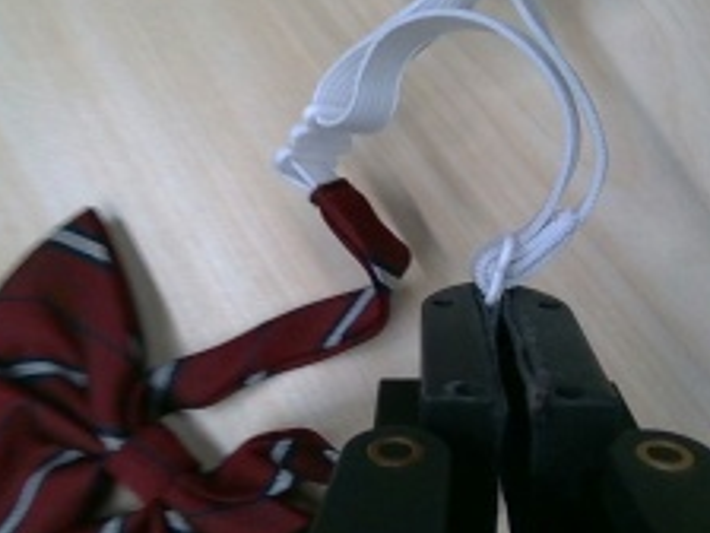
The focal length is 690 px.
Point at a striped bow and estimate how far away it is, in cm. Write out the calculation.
Pixel: (20, 417)
Edges: (42, 244), (189, 532)
Size in pixels = √((189 - 42)² + (532 - 244)²) = 323 px
Actual size ≈ 8.3 cm
Depth = focal length · actual size / size in pixels = 690 · 8.3 / 323 = 17.7 cm
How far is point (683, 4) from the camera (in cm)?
17.6
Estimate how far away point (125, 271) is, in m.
0.184
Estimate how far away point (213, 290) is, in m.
0.181
